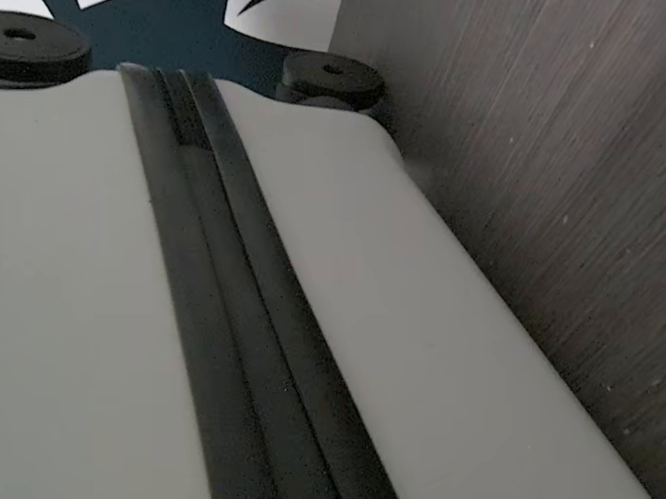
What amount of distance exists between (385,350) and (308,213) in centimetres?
6.4

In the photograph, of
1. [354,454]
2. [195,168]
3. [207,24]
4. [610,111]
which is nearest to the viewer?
[354,454]

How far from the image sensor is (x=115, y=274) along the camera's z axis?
170 millimetres

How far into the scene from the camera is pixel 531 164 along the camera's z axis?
23.6cm

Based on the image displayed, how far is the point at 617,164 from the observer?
0.621 feet

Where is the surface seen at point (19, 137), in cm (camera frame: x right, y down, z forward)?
(-9.1, -3.1, 21.1)

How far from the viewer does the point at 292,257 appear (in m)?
0.193

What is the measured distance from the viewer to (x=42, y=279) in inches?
6.48

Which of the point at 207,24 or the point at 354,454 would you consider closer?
the point at 354,454

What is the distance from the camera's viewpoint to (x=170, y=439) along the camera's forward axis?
0.134 metres

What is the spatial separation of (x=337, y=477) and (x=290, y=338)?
0.129 ft

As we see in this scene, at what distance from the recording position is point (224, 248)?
186 millimetres

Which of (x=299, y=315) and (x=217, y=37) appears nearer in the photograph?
(x=299, y=315)

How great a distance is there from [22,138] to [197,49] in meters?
0.317

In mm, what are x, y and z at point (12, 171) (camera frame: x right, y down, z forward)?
(-86, -20, 196)

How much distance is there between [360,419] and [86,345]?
0.062 metres

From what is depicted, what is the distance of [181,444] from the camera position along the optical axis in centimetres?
13.4
